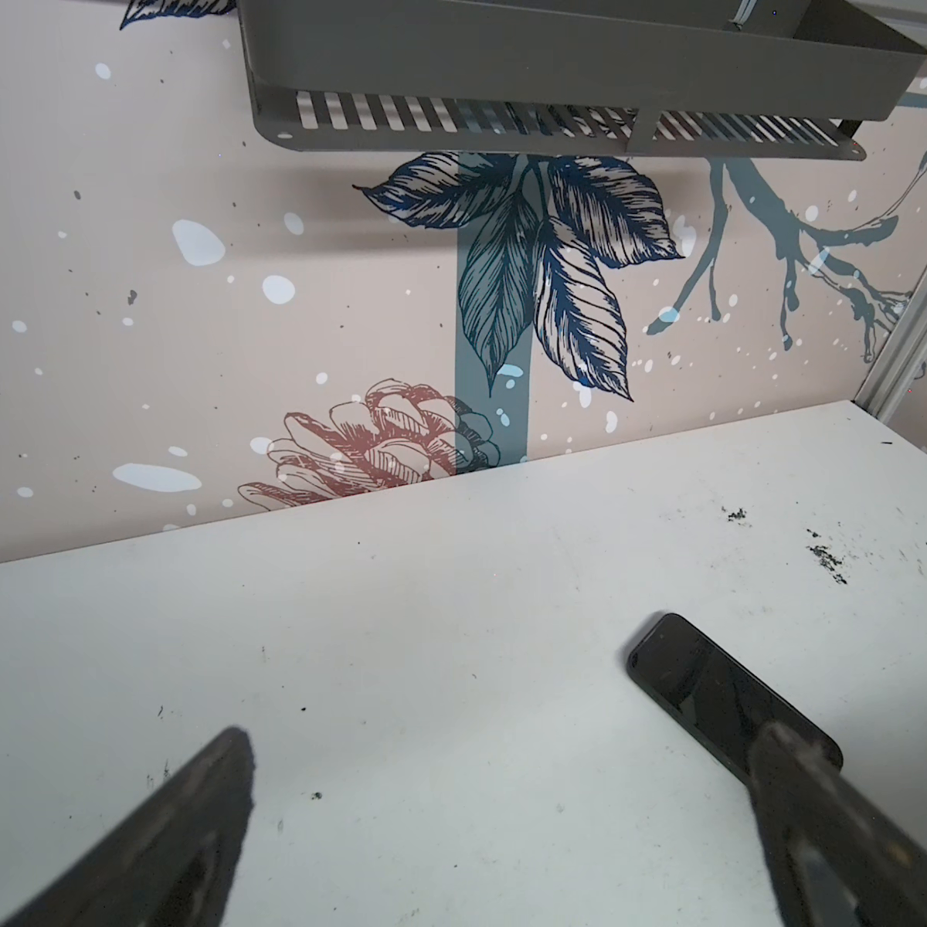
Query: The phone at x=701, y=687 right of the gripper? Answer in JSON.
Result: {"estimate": true}
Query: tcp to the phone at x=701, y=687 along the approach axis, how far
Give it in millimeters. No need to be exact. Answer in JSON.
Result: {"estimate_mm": 220}
